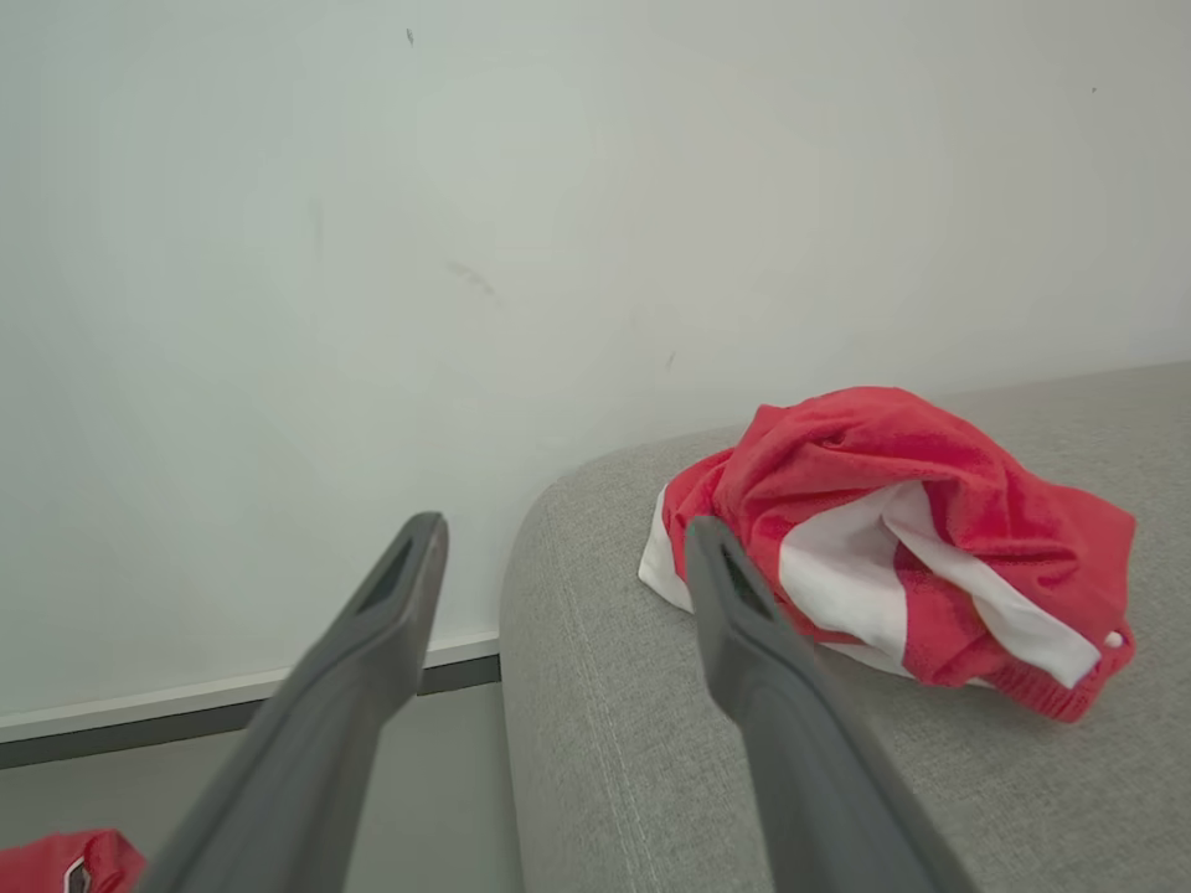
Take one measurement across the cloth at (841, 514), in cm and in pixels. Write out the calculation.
Real size ≈ 18.7 cm
Edges: (689, 467), (1126, 602)
Size in pixels = √((1126 - 689)² + (602 - 467)²) = 457 px
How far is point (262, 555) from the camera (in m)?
0.561
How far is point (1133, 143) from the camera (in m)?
0.508
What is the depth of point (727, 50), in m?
0.425
